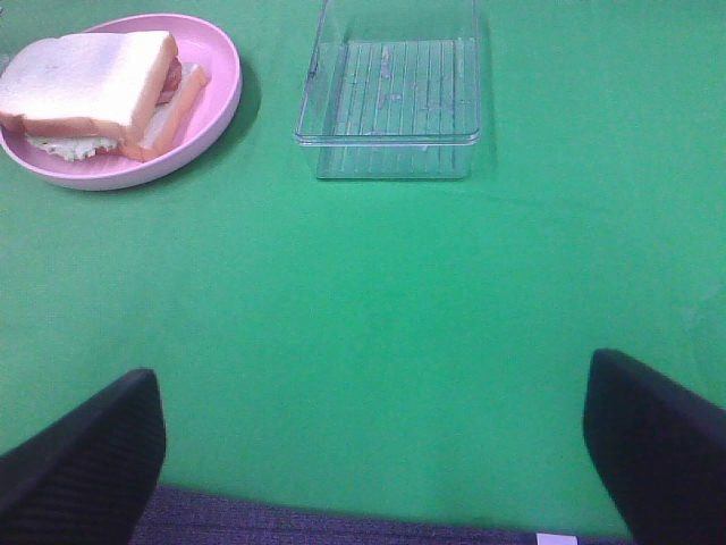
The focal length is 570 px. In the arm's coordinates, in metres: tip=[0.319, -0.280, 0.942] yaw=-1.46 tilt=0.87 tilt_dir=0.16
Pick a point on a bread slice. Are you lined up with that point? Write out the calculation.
Bread slice: pixel (92, 84)
Going straight down, the gripper lands at: (373, 501)
Error right in the image: about -0.225 m
Error up in the image: about 0.315 m
Image right, in the arm's axes = (cos(yaw), sin(yaw)) = (cos(-1.46), sin(-1.46)) = (0.111, -0.994)
Image up, in the arm's axes = (-sin(yaw), cos(yaw)) = (0.994, 0.111)
Move = error right * image right + error up * image up = -0.225 * (0.111, -0.994) + 0.315 * (0.994, 0.111) = (0.288, 0.259) m
New position = tip + move = (0.319, -0.280) + (0.288, 0.259) = (0.607, -0.021) m
Length of the move = sqrt(0.288^2 + 0.259^2) = 0.387 m
Lined up (within 0.02 m)? 0.387 >= 0.02, so no
